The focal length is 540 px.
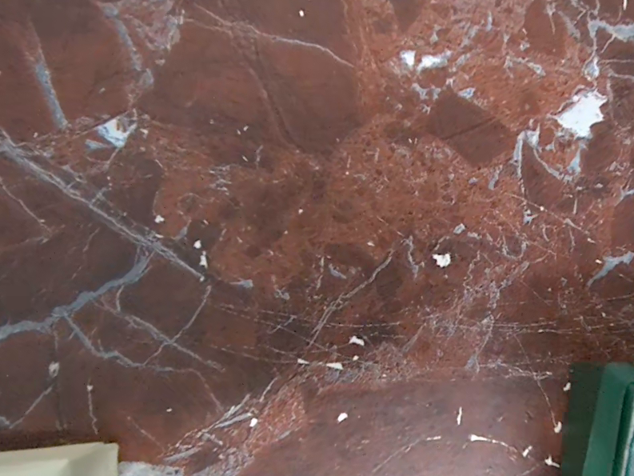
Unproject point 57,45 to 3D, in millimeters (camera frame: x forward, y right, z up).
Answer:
(220, -88, 63)

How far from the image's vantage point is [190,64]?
0.215 m

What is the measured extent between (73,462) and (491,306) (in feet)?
0.453

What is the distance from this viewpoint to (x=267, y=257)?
0.203 metres

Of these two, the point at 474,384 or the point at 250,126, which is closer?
the point at 474,384

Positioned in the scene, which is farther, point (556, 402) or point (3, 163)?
point (3, 163)

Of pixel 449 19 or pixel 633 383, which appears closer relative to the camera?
pixel 633 383

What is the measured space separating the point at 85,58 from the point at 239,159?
63 mm

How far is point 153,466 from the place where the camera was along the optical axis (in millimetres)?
197

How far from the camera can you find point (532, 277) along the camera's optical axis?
192mm

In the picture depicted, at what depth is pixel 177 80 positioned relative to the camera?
21.5cm

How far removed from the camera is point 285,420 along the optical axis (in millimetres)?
194

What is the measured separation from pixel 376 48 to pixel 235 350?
117 mm

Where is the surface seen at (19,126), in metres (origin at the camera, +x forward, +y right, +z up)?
(0.217, -0.099, 0.035)

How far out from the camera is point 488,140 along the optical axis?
20.1 centimetres

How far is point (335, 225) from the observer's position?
20.2cm

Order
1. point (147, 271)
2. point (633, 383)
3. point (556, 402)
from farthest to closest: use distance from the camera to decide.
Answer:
1. point (147, 271)
2. point (556, 402)
3. point (633, 383)

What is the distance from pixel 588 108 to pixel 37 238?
0.675 feet

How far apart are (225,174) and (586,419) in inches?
5.93

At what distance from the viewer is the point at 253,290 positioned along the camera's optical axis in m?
0.202

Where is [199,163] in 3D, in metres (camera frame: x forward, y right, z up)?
(0.210, -0.039, 0.024)

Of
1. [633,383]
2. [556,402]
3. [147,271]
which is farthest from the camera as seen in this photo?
[147,271]

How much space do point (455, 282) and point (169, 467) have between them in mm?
116
